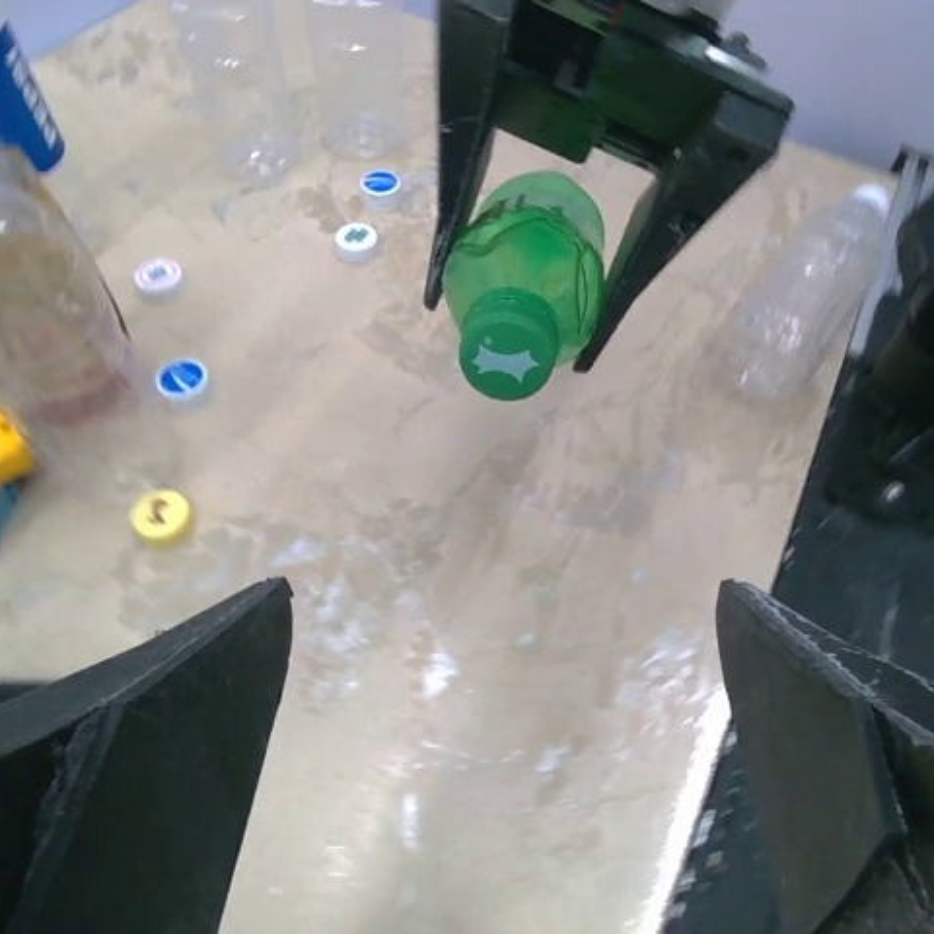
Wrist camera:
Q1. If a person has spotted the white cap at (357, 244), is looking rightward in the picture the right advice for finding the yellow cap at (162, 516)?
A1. no

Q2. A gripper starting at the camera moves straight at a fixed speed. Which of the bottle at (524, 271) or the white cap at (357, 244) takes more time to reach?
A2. the white cap

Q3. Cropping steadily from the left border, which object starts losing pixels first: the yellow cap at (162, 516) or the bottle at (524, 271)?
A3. the yellow cap

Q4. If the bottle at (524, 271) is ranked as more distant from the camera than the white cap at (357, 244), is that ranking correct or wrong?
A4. wrong

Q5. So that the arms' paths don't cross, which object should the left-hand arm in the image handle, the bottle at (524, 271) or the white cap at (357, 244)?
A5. the white cap

